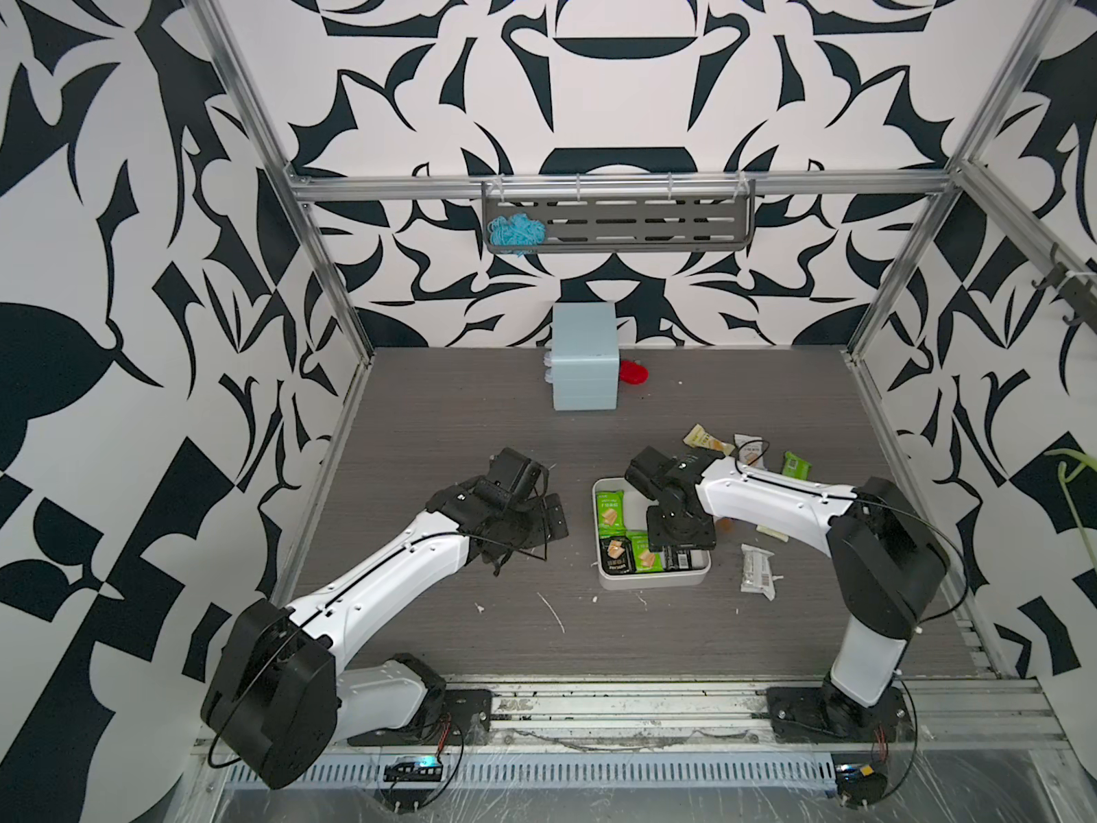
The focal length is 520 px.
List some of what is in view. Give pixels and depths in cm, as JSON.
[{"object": "clear wrapped snack packet", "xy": [758, 578], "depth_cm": 87.1}, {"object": "blue crumpled cloth", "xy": [520, 232], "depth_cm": 92.4}, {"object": "red small object", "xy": [631, 373], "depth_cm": 117.5}, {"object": "black cookie packet", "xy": [616, 559], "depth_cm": 87.3}]
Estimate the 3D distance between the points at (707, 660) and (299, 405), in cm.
86.3
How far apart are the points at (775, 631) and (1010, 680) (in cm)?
38.0
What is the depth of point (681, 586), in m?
0.86
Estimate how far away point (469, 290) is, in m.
1.14
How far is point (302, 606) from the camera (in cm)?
44.7
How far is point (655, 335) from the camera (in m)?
1.24
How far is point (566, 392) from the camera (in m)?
1.06
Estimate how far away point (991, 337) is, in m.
0.87
